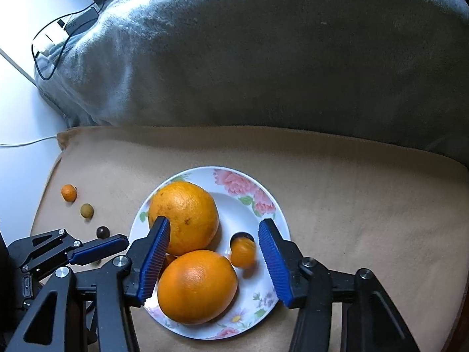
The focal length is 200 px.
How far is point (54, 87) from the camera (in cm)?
32.0
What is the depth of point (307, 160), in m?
0.202
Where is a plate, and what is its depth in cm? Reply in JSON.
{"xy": [243, 202], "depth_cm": 20.2}
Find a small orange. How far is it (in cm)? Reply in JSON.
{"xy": [243, 247], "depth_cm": 15.7}
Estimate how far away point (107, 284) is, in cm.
6.0
